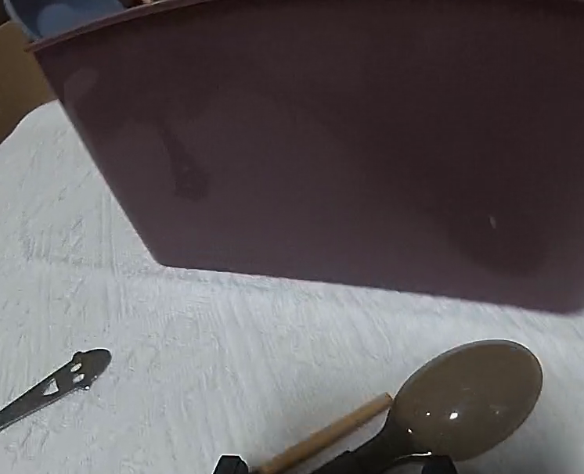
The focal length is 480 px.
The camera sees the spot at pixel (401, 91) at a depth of 10.5 cm.
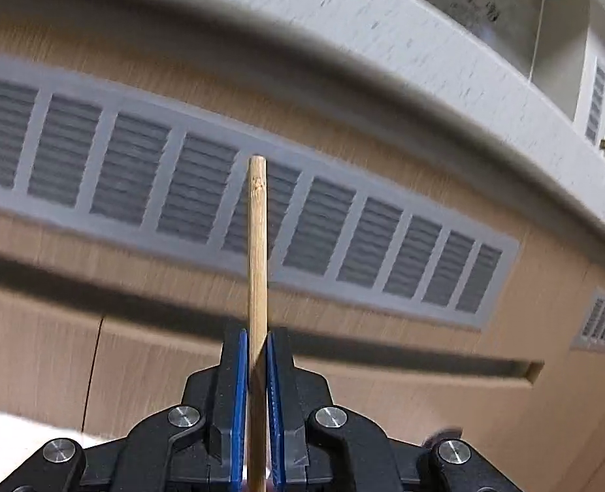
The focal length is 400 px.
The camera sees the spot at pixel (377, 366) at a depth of 28.9 cm.
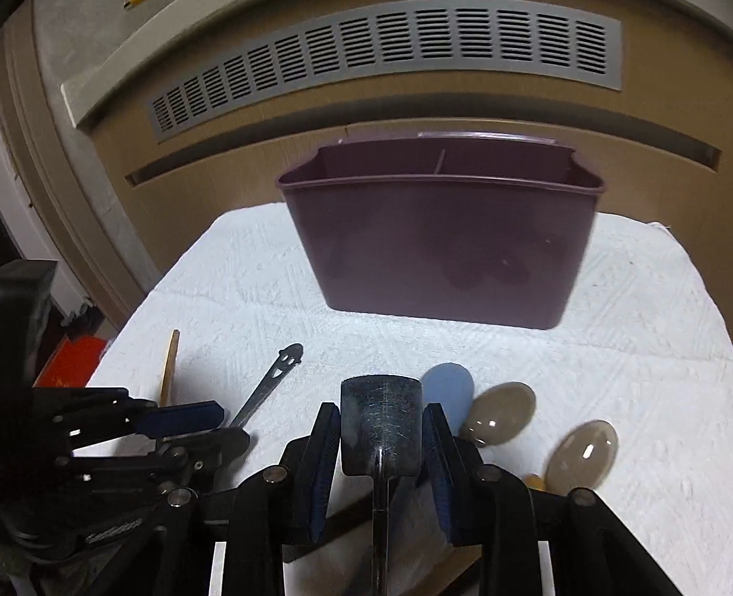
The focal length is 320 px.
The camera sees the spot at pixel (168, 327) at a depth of 27.4 cm.
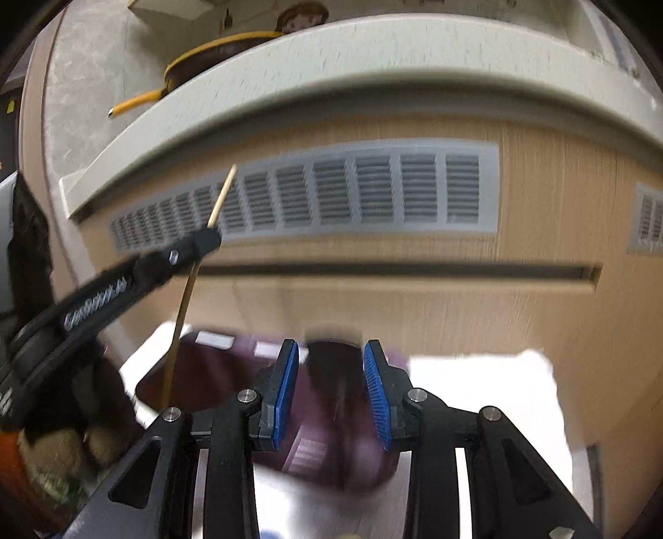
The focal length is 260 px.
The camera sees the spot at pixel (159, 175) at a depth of 25.6 cm.
